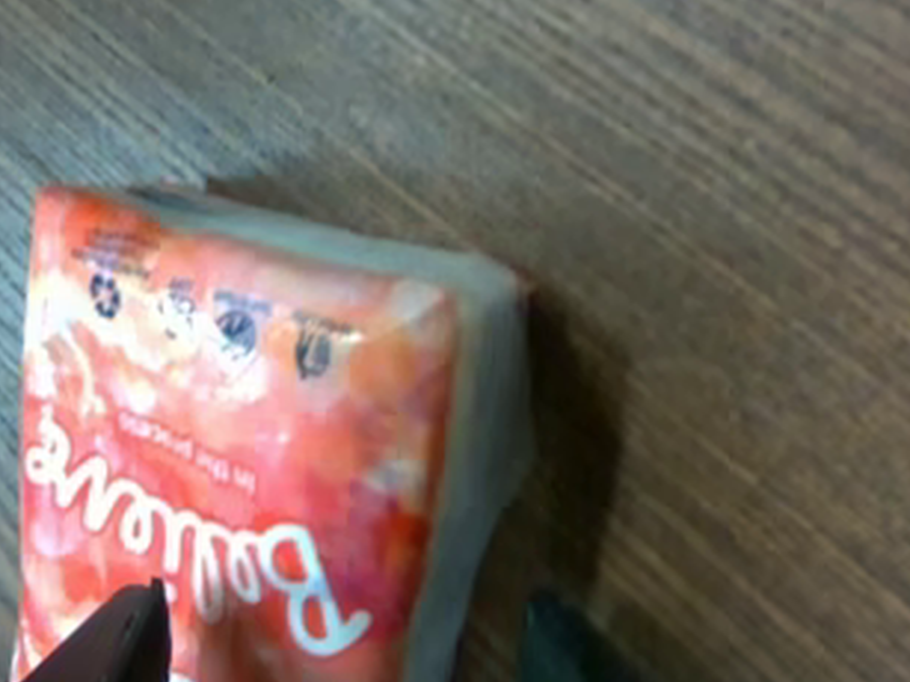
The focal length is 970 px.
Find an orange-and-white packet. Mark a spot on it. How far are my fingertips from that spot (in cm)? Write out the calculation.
Where the fingertips would meet: pixel (338, 631), depth ≈ 9.5 cm
Orange-and-white packet: pixel (274, 360), depth ≈ 8.5 cm
Forward = object depth - fingertip depth = 8.5 - 9.5 = -1.0 cm
Right of the fingertips ≈ -0.6 cm
Down from the fingertips ≈ -2.8 cm
Total distance = sqrt(forward^2 + right^2 + down^2) = sqrt((-1.0)^2 + (-0.6)^2 + (-2.8)^2) = 3.0 cm
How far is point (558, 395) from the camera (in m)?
0.105
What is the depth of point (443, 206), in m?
0.110
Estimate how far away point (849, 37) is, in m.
0.089
